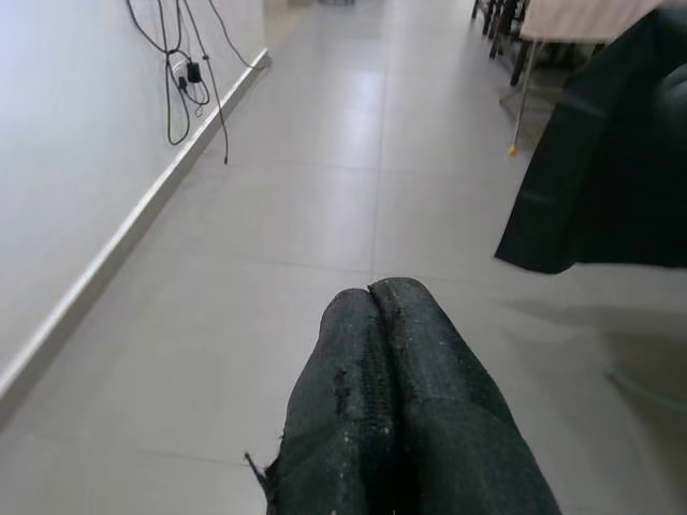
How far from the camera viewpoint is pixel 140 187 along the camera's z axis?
114.3 cm

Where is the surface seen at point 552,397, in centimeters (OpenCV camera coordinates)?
(42.0, 30.4, 88.6)

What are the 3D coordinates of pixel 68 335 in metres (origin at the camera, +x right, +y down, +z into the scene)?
(-0.634, 0.187, 0.944)

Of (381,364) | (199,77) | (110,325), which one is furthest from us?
(199,77)

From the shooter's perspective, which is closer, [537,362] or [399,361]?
[399,361]

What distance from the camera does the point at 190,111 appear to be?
1.356 meters

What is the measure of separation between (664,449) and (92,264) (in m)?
1.290

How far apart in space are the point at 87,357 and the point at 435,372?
42.21 inches

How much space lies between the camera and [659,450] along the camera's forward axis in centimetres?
83.0

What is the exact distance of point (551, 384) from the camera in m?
0.906

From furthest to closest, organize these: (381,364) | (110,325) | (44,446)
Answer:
1. (110,325)
2. (44,446)
3. (381,364)

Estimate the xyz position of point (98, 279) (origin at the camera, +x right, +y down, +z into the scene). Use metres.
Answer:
(-0.609, 0.066, 1.019)

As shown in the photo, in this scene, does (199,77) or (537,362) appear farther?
(199,77)

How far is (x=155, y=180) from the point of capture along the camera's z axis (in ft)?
3.975

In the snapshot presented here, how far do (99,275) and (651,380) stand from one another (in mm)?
1279

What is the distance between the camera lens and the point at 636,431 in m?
0.848

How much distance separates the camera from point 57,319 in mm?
909

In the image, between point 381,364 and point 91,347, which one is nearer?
point 381,364

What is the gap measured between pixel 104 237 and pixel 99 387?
0.359 m

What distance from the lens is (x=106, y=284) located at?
1.053 m

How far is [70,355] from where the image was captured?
933mm
